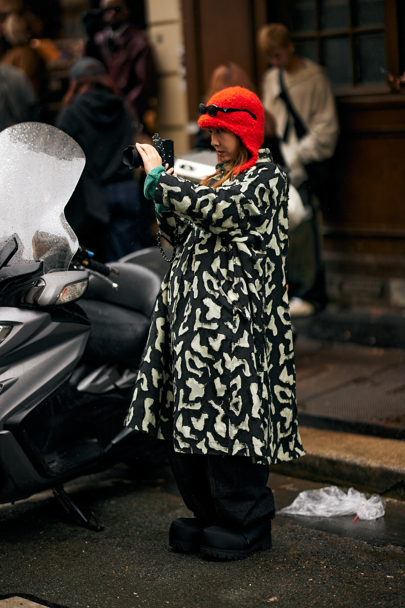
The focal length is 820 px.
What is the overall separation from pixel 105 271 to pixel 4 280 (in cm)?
57

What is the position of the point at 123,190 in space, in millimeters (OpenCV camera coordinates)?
(-563, -808, 5848)

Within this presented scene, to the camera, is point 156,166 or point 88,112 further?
point 88,112

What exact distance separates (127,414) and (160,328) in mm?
358

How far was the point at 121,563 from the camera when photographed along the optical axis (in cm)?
323

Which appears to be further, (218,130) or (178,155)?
(178,155)

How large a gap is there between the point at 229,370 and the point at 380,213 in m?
3.91

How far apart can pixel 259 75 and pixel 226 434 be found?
4.62 meters

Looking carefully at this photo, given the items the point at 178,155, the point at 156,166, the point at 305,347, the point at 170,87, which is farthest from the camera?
the point at 170,87

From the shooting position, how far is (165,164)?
3.09 metres

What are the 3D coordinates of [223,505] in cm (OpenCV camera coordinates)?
(8, 77, 314)

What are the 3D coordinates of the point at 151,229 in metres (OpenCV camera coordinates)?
(-0.38, -0.54, 5.98)

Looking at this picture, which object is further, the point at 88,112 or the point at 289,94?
the point at 289,94

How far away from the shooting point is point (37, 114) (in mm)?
7805

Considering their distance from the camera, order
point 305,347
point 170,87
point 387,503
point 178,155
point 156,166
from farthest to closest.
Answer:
point 170,87 → point 305,347 → point 178,155 → point 387,503 → point 156,166

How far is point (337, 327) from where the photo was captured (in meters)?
6.31

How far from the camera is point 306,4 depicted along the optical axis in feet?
21.8

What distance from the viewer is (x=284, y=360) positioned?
3205 mm

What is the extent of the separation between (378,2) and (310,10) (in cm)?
65

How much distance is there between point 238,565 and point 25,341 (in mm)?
1205

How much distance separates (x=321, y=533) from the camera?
346 cm

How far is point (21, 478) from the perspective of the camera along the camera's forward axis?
3.26 meters

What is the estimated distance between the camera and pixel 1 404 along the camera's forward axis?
317 cm
